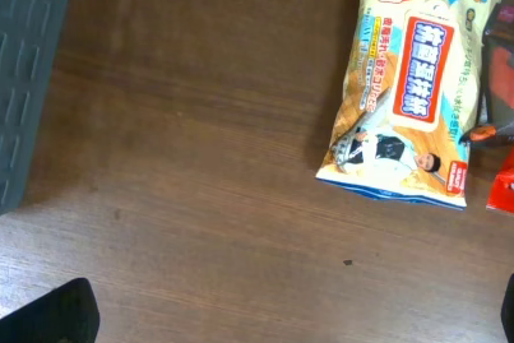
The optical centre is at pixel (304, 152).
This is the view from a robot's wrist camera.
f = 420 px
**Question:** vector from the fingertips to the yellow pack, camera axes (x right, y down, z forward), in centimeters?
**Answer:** (8.0, -2.9, 25.4)

